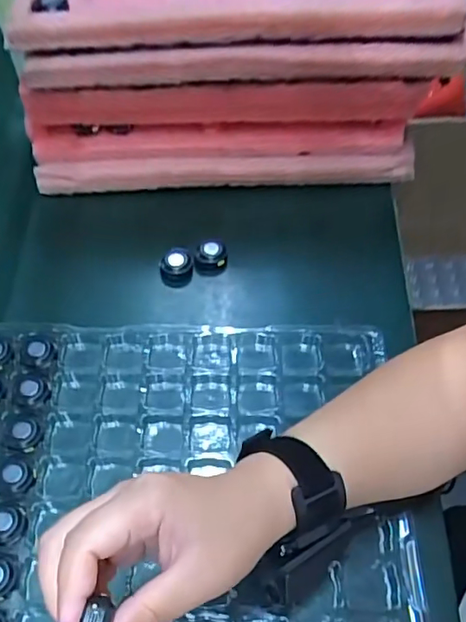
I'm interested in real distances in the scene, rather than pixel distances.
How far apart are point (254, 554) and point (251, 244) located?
0.387 metres

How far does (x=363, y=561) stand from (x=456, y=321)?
468 mm

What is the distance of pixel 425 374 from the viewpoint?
1.180ft

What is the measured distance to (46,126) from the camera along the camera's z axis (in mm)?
574

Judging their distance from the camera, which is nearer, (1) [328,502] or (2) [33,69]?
(1) [328,502]

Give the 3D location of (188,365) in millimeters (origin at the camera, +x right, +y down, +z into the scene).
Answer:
(-38, 50, 444)

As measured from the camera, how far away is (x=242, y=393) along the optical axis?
427 millimetres

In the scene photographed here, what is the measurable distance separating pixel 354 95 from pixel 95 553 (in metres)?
0.471

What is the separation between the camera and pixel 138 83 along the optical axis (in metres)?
0.535

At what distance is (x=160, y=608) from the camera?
0.209 meters

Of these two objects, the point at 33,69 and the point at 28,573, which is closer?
the point at 28,573

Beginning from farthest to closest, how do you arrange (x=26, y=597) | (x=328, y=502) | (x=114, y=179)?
(x=114, y=179) > (x=26, y=597) > (x=328, y=502)

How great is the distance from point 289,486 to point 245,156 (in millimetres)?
388

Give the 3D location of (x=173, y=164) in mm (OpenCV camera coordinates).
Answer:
(-62, -132, 583)

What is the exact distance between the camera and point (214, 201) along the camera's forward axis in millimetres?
601

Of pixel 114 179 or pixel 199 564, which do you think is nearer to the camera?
pixel 199 564

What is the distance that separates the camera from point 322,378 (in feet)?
1.418

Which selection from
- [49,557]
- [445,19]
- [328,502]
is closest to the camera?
[49,557]

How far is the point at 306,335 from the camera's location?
46.1 cm

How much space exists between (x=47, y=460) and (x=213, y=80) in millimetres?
360

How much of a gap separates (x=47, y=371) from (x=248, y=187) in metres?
0.286

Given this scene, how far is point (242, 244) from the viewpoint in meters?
0.591

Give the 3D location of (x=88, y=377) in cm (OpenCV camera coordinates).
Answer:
(-12.1, 5.9, 43.8)
